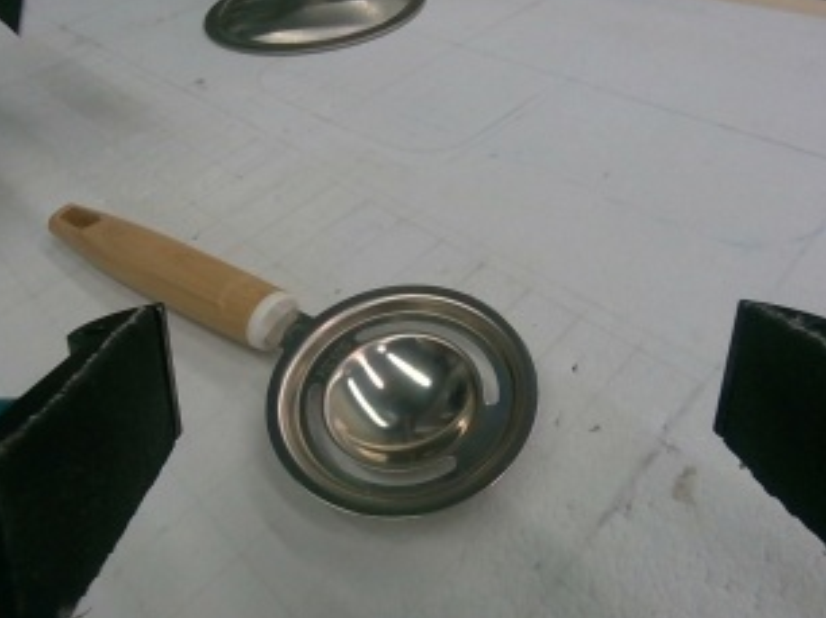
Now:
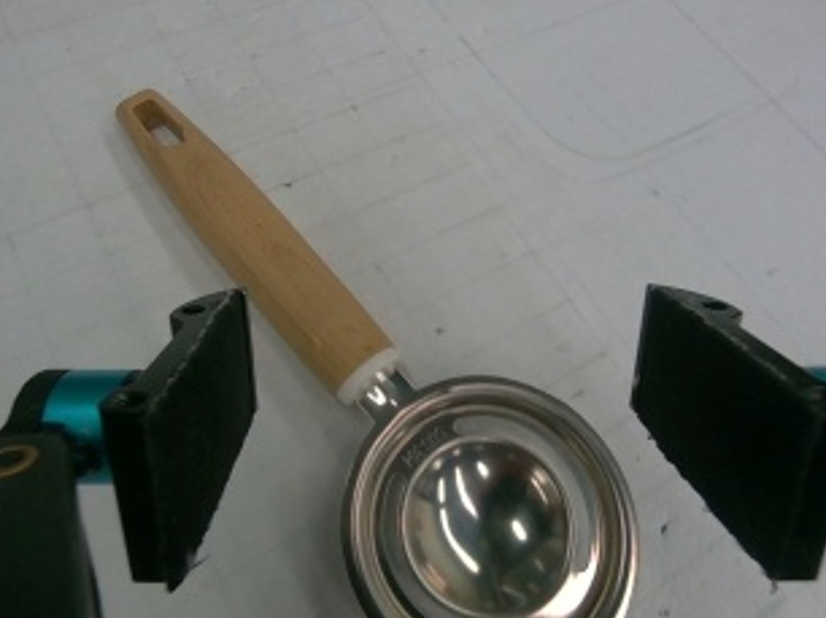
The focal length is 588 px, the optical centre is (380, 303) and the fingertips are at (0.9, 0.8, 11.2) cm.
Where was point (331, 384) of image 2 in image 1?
[242, 335]
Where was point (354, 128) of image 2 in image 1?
[242, 188]
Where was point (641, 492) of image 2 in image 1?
[545, 347]
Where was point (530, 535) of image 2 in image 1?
[434, 381]
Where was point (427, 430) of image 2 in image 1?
[334, 347]
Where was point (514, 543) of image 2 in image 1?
[421, 391]
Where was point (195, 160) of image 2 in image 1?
[110, 227]
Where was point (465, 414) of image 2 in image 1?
[364, 326]
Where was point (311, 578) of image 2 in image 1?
[260, 494]
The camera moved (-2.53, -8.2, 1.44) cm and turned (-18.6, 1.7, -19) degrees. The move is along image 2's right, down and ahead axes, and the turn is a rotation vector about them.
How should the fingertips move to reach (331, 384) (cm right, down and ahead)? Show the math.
Match in image 1: (242, 335)
Lens distortion: small
With the camera's turn undone = (242, 335) rotated by (18.6, -1.7, 19) degrees = (246, 90)
Shift in y = 90 - 384 = -294 px
Pixels from centre = 90 - 303 = -213 px
Depth = (focal length · move down - pixels from centre · move ahead) / shift = (588 · (-8.2) - (-213) · 1.44) / (-294) = (-4821.6 - (-306.72)) / (-294) = -4514.88 / (-294) = 15.4 cm
Right of the camera = (x - centre x) · depth / focal length = (331 - 380) · 15.4 / 588 = -1.3 cm
Down from the camera = (y - centre y) · depth / focal length = (384 - 303) · 15.4 / 588 = 2.1 cm
From the fingertips = (right, down, depth) - fingertips = (-1.3, 2.1, 15.4) - (0.9, 0.8, 11.2) = (-2.2, 1.3, 4.2) cm
If I closed now, would that point be between the fingertips? no
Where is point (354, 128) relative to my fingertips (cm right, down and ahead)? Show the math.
Match in image 1: (242, 188)
Lens distortion: small
With the camera's turn undone = (242, 188) rotated by (18.6, -1.7, 19) degrees = (289, -81)
Shift in y = -81 - 128 = -209 px
Pixels from centre = -81 - 303 = -384 px
Depth = (focal length · move down - pixels from centre · move ahead) / shift = (588 · (-8.2) - (-384) · 1.44) / (-209) = (-4821.6 - (-552.96)) / (-209) = -4268.64 / (-209) = 20.4 cm
Right of the camera = (x - centre x) · depth / focal length = (354 - 380) · 20.4 / 588 = -0.9 cm
Down from the camera = (y - centre y) · depth / focal length = (128 - 303) · 20.4 / 588 = -6.1 cm
From the fingertips = (right, down, depth) - fingertips = (-0.9, -6.1, 20.4) - (0.9, 0.8, 11.2) = (-1.8, -6.9, 9.2) cm
If I closed now, would that point be between the fingertips? no
